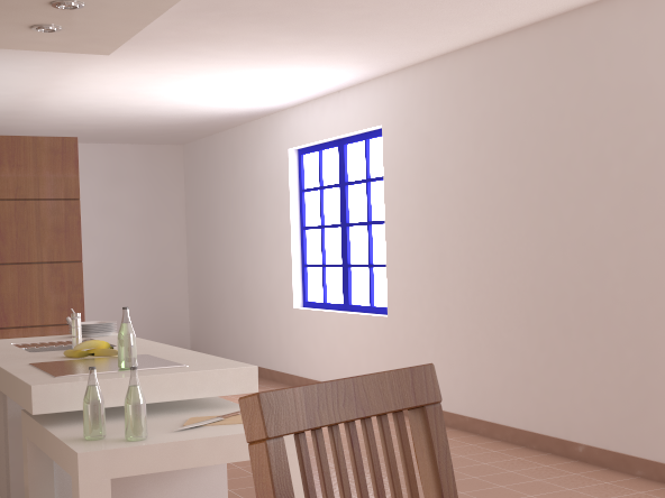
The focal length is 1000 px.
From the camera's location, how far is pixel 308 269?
356 inches

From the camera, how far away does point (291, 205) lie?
8984 mm

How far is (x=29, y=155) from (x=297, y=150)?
3153mm

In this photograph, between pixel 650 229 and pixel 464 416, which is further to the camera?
pixel 464 416

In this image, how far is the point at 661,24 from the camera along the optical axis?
16.1ft

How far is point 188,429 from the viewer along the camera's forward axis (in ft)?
10.8

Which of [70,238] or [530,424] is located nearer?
[530,424]

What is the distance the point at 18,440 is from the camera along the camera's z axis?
429cm

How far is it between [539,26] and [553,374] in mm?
2008

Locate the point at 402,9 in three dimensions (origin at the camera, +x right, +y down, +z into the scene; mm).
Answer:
(376, -1280, 5363)

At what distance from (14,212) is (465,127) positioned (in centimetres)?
291

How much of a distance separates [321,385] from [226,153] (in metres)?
9.28

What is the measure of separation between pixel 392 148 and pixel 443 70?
836mm

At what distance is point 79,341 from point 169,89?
11.6ft

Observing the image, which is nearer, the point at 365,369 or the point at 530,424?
the point at 530,424

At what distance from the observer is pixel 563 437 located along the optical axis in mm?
5653

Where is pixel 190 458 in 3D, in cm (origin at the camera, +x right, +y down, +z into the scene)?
(-44, 66, 310)

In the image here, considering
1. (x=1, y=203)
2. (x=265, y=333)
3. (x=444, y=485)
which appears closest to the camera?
(x=444, y=485)

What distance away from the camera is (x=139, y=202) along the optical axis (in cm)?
1142

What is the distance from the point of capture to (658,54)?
4936mm

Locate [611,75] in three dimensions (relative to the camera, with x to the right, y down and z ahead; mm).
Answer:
(1465, -909, 5240)

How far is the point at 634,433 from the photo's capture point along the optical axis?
5.14m

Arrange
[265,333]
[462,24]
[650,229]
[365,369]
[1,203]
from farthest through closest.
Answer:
[265,333]
[365,369]
[1,203]
[462,24]
[650,229]
